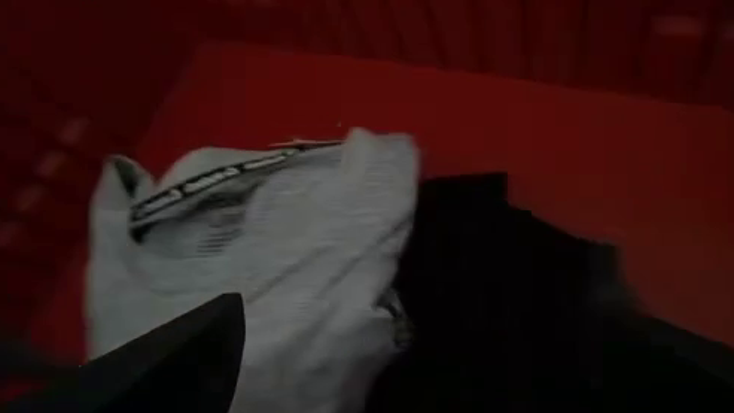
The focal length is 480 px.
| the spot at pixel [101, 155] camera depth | 41.9 cm |
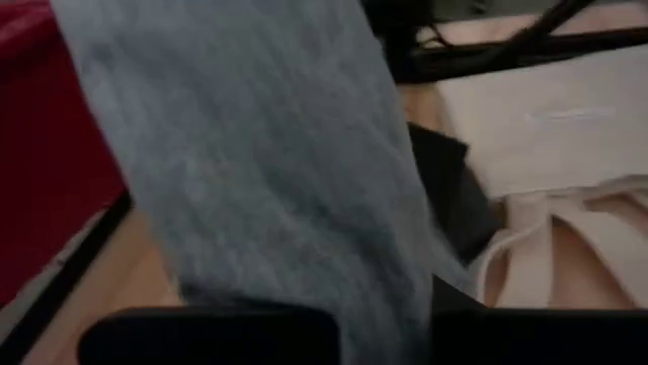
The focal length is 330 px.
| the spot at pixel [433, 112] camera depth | 46.6 cm |
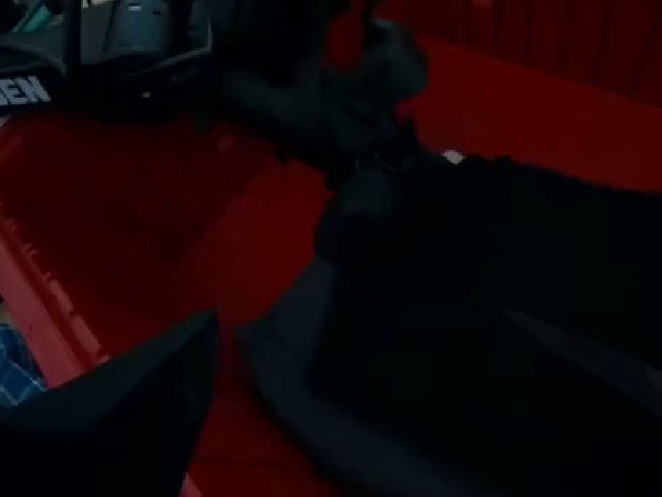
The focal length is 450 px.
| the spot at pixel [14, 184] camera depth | 30.9 cm |
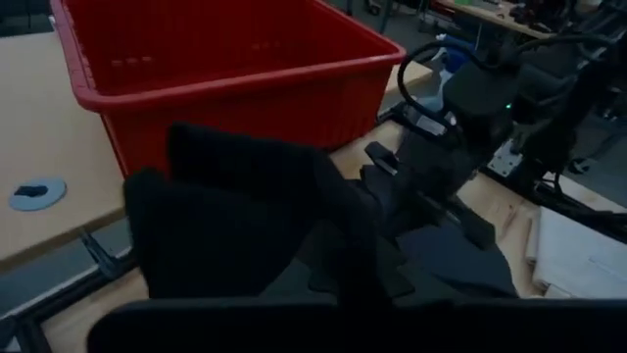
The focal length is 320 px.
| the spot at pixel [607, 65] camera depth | 47.7 cm |
